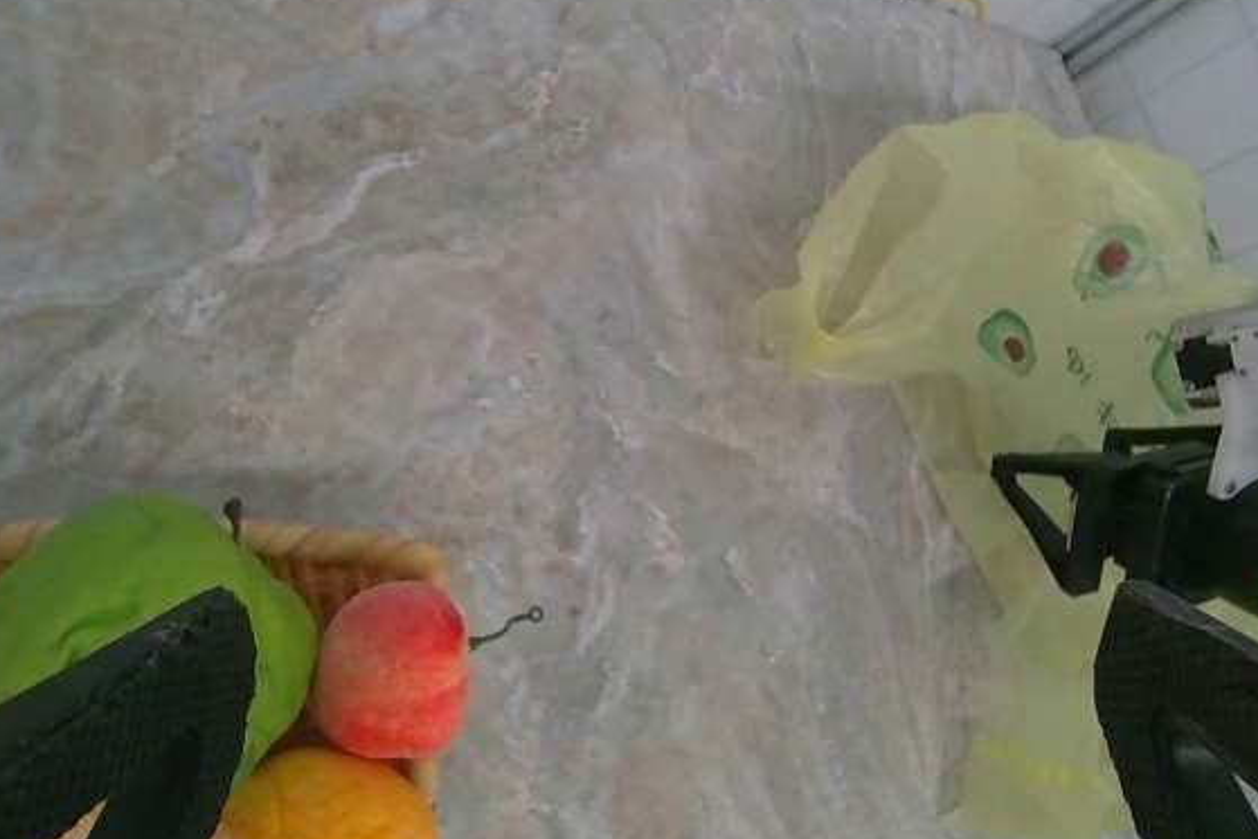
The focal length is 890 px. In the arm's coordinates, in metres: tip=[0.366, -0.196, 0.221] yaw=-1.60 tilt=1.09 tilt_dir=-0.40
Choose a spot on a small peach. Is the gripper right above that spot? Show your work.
Small peach: at (390, 666)
Going straight down, the gripper lands at: (305, 725)
Offset right in the picture ≈ 0.014 m
Offset up in the picture ≈ 0.012 m
Picture right, in the arm's axes = (cos(yaw), sin(yaw)) = (cos(-1.60), sin(-1.60)) = (-0.029, -1.000)
Picture up, in the arm's axes = (-sin(yaw), cos(yaw)) = (1.000, -0.029)
Move = offset right * picture right + offset up * picture up = 0.014 * (-0.029, -1.000) + 0.012 * (1.000, -0.029) = (0.012, -0.014) m
New position = tip + move = (0.366, -0.196) + (0.012, -0.014) = (0.378, -0.210) m
Length of the move = sqrt(0.012^2 + (-0.014)^2) = 0.018 m
Lined up (within 0.02 m)? 0.018 < 0.02, so yes
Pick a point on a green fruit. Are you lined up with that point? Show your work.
Green fruit: at (115, 601)
Going straight down, the gripper lands at: (305, 725)
Offset right in the picture ≈ -0.048 m
Offset up in the picture ≈ 0.020 m
Picture right, in the arm's axes = (cos(yaw), sin(yaw)) = (cos(-1.60), sin(-1.60)) = (-0.029, -1.000)
Picture up, in the arm's axes = (-sin(yaw), cos(yaw)) = (1.000, -0.029)
Move = offset right * picture right + offset up * picture up = -0.048 * (-0.029, -1.000) + 0.020 * (1.000, -0.029) = (0.021, 0.047) m
New position = tip + move = (0.366, -0.196) + (0.021, 0.047) = (0.387, -0.149) m
Length of the move = sqrt(0.021^2 + 0.047^2) = 0.051 m
Lined up (within 0.02 m)? 0.051 >= 0.02, so no
